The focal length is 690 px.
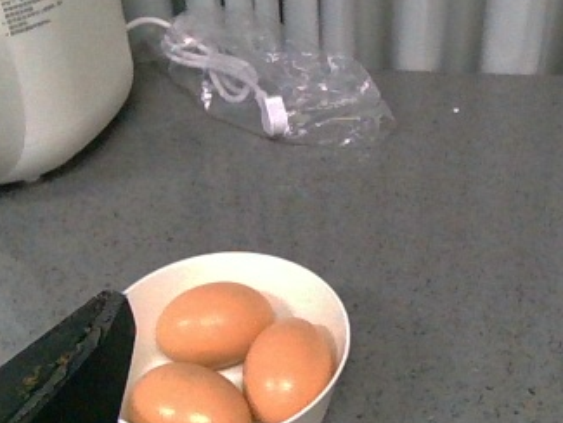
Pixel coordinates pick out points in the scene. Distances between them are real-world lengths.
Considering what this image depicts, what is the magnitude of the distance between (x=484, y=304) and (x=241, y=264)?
0.469 feet

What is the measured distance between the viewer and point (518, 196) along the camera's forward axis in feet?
1.598

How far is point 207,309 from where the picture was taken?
0.348m

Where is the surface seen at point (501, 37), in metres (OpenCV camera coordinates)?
(0.219, -0.173, 0.660)

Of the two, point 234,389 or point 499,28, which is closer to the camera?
point 234,389

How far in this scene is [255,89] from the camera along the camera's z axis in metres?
0.601

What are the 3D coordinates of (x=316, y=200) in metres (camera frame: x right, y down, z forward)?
(0.025, -0.009, 0.494)

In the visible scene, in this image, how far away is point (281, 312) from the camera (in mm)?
366

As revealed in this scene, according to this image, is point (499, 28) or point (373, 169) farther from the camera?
point (499, 28)

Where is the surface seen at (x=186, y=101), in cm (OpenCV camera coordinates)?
(-8.5, -10.0, 62.8)

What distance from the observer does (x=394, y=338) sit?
378 mm

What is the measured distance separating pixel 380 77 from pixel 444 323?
337 mm

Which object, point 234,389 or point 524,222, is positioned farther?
point 524,222

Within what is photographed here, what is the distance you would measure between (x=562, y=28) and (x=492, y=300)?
1.294ft

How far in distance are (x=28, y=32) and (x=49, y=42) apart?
1.8 cm

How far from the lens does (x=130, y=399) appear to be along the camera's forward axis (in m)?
0.319

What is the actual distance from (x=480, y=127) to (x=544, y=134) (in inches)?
2.12

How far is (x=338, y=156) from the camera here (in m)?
0.543

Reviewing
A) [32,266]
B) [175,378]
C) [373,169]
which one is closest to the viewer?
[175,378]

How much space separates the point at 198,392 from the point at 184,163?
26.8cm

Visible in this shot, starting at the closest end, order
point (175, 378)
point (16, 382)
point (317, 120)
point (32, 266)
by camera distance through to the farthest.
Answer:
point (16, 382) < point (175, 378) < point (32, 266) < point (317, 120)

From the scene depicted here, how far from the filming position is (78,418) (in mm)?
90

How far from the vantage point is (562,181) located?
1.649 feet
